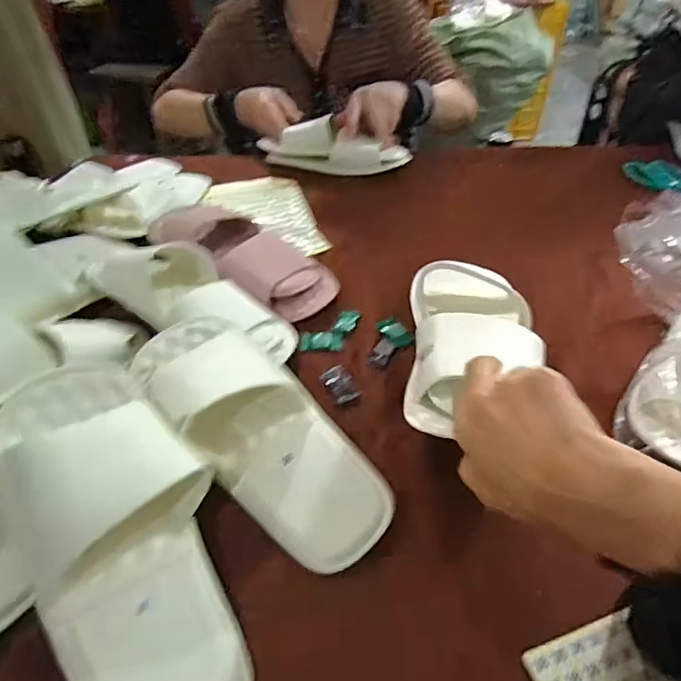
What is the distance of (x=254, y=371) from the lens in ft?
1.57

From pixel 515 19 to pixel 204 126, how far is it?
5.377ft

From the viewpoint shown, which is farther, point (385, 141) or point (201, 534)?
point (385, 141)

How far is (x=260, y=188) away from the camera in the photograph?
79.5cm

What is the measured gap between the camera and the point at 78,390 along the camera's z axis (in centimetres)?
37.7

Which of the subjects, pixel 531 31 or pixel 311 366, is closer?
pixel 311 366

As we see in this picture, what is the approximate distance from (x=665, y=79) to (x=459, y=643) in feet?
4.24

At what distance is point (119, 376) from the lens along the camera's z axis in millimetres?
408

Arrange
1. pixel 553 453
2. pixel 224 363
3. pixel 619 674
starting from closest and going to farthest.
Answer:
1. pixel 553 453
2. pixel 619 674
3. pixel 224 363

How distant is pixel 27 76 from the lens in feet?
3.99

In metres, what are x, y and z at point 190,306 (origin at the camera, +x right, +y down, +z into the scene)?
(-0.149, -0.034, 0.517)

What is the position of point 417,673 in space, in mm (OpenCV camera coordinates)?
(51, 220, 338)

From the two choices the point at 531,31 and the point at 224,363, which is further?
the point at 531,31

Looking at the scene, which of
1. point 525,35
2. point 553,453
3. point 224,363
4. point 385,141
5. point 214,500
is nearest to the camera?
point 553,453

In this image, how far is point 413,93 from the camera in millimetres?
866

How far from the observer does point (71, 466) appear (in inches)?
13.76

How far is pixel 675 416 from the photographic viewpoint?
1.484ft

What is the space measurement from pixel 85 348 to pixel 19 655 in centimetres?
24.1

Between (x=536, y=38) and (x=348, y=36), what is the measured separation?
1.44 meters

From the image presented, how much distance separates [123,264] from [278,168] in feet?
1.30

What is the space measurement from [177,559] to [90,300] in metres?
0.33

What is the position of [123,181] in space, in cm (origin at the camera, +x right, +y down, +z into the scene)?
(-31.0, -22.7, 74.7)

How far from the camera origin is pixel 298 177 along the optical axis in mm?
818
